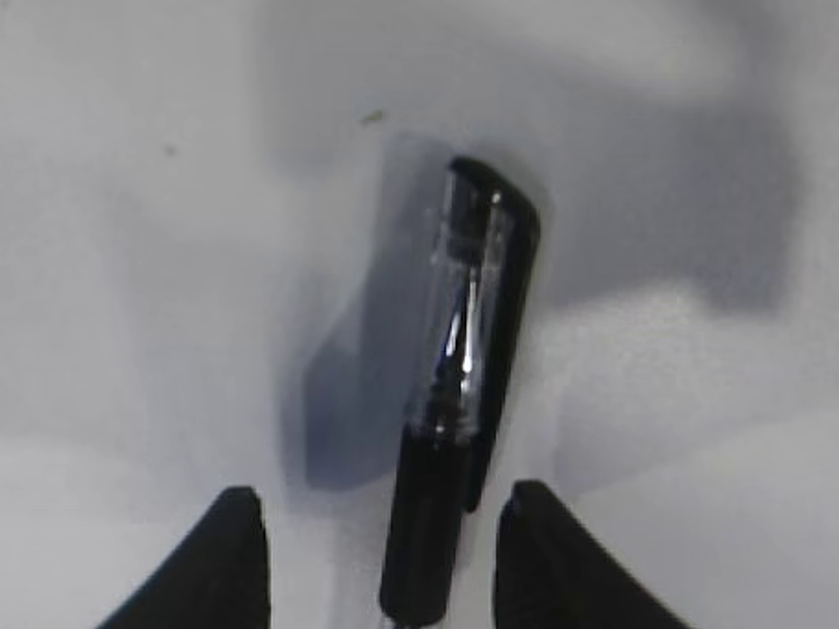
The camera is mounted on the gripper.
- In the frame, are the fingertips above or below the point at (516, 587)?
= above
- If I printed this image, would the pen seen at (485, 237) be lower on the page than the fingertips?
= no
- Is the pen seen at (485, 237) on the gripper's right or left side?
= right
